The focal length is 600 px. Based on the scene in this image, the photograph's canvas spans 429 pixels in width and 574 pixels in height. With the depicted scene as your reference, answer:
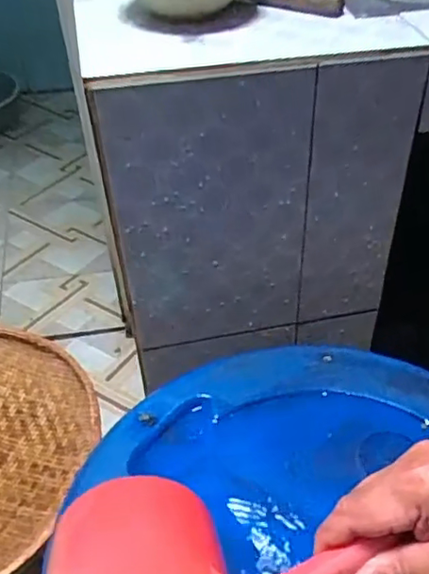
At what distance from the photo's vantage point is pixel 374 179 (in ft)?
2.649

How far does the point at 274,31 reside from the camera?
0.754m

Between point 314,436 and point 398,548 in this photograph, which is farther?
point 314,436

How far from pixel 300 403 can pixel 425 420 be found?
0.459ft

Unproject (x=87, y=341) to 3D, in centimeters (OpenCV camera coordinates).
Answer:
(-33.5, 14.5, 159.1)

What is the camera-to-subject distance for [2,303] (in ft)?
5.686

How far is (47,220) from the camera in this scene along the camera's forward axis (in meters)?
2.013

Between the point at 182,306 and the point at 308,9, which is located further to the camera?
the point at 182,306

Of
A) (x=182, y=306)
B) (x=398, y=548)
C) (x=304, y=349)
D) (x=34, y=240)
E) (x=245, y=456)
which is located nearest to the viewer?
(x=398, y=548)

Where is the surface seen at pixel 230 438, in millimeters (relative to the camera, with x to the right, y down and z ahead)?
(18, 166, 646)

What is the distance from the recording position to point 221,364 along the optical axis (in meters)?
0.710

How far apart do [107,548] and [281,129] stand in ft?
1.751

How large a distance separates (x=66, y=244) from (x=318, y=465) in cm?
144.7

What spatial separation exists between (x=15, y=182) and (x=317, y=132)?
162.6cm

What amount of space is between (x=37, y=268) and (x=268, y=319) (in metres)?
1.096

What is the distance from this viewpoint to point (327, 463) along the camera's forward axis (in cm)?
62.2

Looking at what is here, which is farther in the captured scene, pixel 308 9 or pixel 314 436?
pixel 308 9

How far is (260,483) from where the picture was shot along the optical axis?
603mm

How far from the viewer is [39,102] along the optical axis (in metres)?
2.495

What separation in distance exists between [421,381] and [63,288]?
1237 mm

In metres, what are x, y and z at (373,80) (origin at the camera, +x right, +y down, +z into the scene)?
(0.188, -0.241, 0.723)

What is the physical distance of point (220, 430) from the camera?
652mm

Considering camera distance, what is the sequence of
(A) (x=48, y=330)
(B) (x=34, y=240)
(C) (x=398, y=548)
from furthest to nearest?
(B) (x=34, y=240) → (A) (x=48, y=330) → (C) (x=398, y=548)
